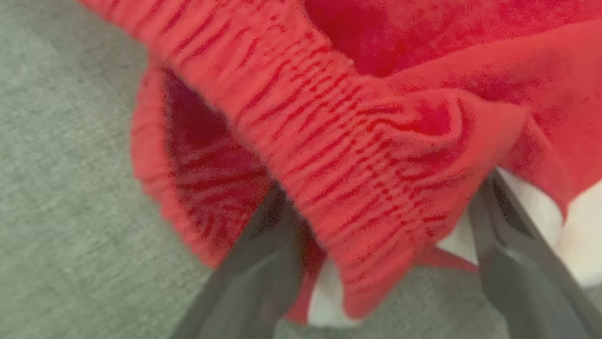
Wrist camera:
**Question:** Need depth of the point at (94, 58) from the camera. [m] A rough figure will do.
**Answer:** The depth is 0.12 m.

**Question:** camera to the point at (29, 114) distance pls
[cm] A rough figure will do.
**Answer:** It's roughly 12 cm from the lens.

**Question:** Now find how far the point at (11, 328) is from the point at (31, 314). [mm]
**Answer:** Roughly 4 mm in a straight line.

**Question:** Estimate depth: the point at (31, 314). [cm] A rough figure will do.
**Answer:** The point at (31, 314) sits about 10 cm away.

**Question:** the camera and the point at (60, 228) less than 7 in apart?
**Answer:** Yes

